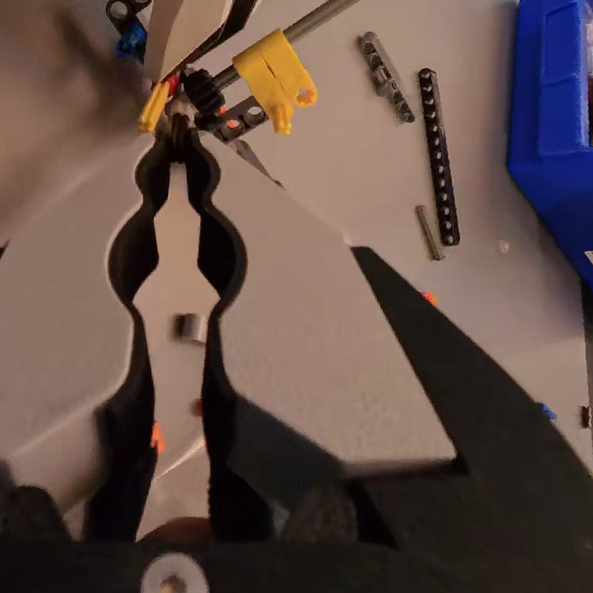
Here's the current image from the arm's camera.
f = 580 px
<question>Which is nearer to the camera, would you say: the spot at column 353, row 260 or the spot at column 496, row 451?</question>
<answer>Looks like the spot at column 496, row 451.</answer>
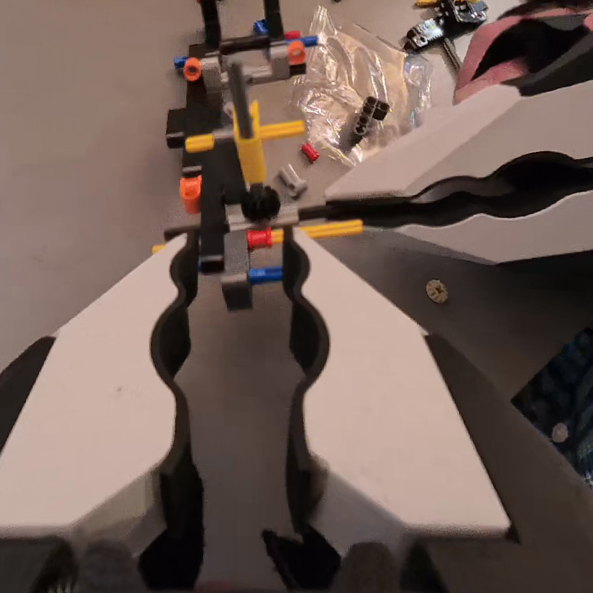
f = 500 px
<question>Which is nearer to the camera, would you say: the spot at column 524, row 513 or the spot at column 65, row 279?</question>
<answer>Looks like the spot at column 524, row 513.</answer>
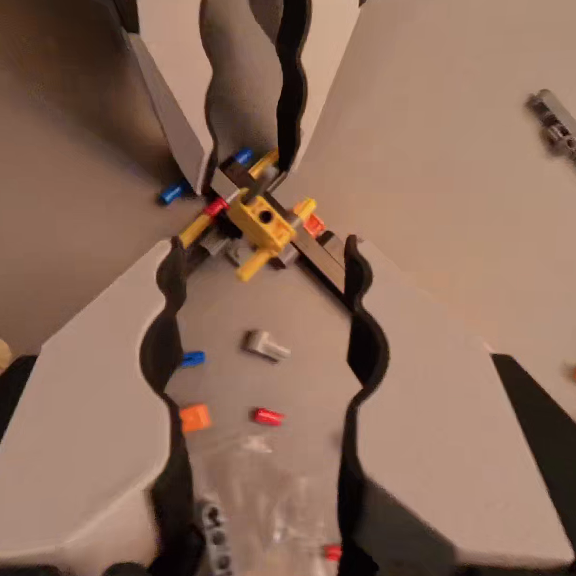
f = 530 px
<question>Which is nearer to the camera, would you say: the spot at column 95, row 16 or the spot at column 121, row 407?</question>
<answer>Looks like the spot at column 121, row 407.</answer>
